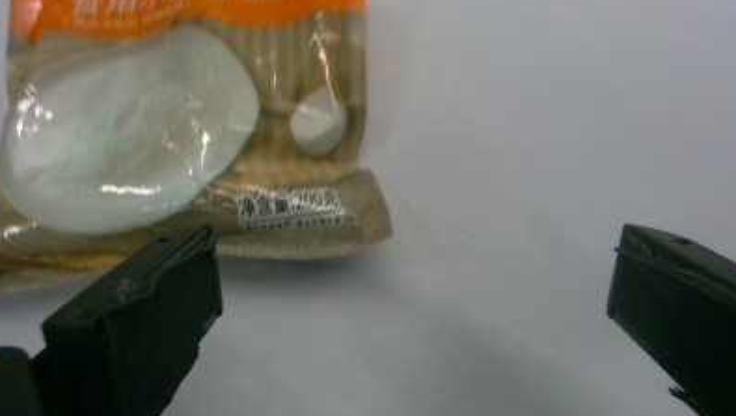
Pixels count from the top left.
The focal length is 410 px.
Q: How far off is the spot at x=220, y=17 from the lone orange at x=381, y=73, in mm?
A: Not visible.
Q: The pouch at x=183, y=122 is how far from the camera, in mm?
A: 140
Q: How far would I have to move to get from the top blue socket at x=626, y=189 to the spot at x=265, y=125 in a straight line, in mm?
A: No top blue socket in view.
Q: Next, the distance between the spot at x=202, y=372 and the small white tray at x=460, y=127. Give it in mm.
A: No small white tray visible.
